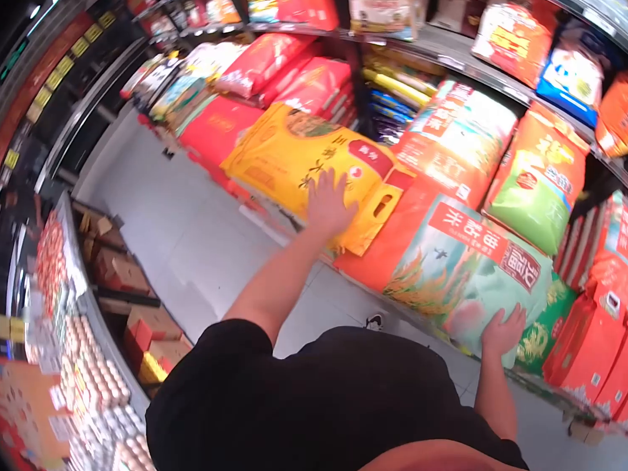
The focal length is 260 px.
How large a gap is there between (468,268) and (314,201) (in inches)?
16.66

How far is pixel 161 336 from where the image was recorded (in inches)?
63.36

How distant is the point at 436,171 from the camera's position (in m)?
0.782

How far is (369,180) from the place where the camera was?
2.122ft

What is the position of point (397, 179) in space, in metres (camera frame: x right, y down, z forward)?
(0.226, -0.158, 0.679)

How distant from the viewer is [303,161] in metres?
0.666

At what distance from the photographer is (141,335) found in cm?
149.6

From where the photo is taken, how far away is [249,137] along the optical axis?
758 millimetres

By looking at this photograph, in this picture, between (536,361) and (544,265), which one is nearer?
(544,265)

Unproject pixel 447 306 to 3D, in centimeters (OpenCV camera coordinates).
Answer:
(33.6, 18.0, 57.7)

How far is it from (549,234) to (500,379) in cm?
45.8

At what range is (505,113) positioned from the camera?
77.2cm

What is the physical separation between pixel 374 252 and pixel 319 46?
154.0 cm

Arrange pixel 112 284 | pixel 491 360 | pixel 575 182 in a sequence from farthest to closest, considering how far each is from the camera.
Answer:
1. pixel 112 284
2. pixel 575 182
3. pixel 491 360

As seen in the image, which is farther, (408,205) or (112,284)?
(112,284)

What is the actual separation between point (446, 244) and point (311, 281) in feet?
4.118

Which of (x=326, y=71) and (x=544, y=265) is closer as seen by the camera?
(x=544, y=265)

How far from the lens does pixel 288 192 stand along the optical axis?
662mm

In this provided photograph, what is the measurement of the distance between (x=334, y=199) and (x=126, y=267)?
2.343 m

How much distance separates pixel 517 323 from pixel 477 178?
497 mm

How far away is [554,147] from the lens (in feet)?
1.747

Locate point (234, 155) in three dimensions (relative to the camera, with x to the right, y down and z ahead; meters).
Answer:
(-0.251, -0.247, 0.758)

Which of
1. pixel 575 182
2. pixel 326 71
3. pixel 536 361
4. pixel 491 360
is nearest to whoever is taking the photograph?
pixel 491 360
